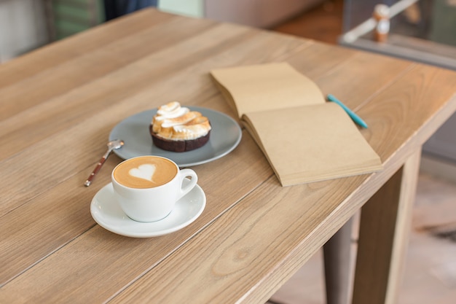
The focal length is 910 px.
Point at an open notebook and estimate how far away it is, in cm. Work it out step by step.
Location: (295, 124)
Edges: (221, 68), (362, 173)
Span in pixels = √((362 - 221)² + (173 - 68)²) = 176 px
Physical span ≈ 28.5 cm
Distance = focal length · physical span / span in pixels = 910 · 28.5 / 176 = 147.4 cm
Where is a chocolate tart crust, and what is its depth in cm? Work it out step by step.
Location: (179, 143)
Edges: (154, 143), (205, 143)
Span in pixels = 205 - 154 = 51 px
Physical span ≈ 8.1 cm
Distance = focal length · physical span / span in pixels = 910 · 8.1 / 51 = 144.5 cm
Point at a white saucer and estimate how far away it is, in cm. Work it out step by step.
Location: (146, 230)
Edges: (92, 215), (201, 212)
Span in pixels = √((201 - 92)² + (215 - 212)²) = 109 px
Physical span ≈ 15.3 cm
Distance = focal length · physical span / span in pixels = 910 · 15.3 / 109 = 127.7 cm
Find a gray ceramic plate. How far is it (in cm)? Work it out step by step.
Location: (186, 159)
Edges: (109, 138), (240, 137)
Span in pixels = √((240 - 109)² + (138 - 137)²) = 131 px
Physical span ≈ 21.0 cm
Distance = focal length · physical span / span in pixels = 910 · 21.0 / 131 = 145.9 cm
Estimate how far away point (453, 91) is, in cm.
163.4
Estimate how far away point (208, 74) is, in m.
1.719
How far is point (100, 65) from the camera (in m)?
1.772
